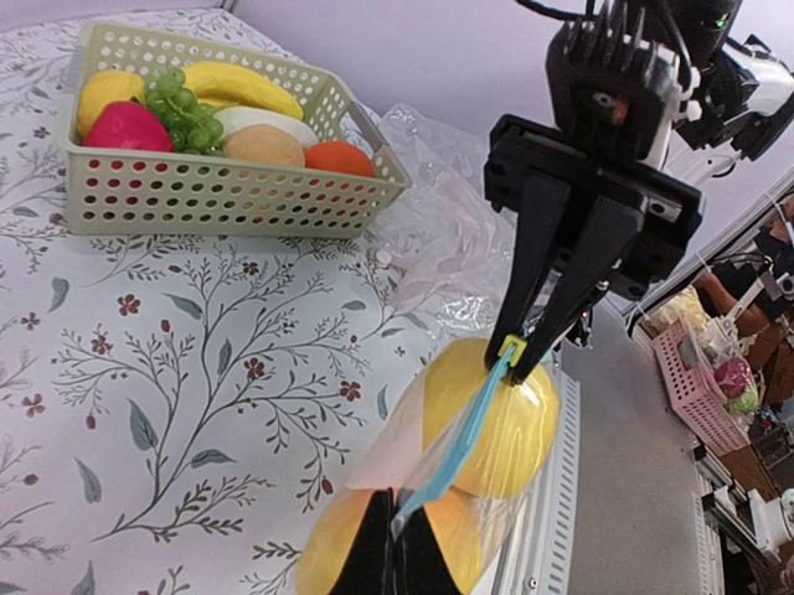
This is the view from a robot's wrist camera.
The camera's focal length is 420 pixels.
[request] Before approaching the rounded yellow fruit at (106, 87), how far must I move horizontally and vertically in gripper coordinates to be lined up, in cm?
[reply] Left 23.3cm, then up 12.4cm.
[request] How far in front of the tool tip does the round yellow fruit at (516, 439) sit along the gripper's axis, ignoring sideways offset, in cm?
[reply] Approx. 5.4cm.
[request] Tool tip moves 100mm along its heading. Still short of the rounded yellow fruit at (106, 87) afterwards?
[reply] Yes.
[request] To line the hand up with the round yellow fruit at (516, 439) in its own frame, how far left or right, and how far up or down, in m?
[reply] Right 0.049m, then down 0.034m.
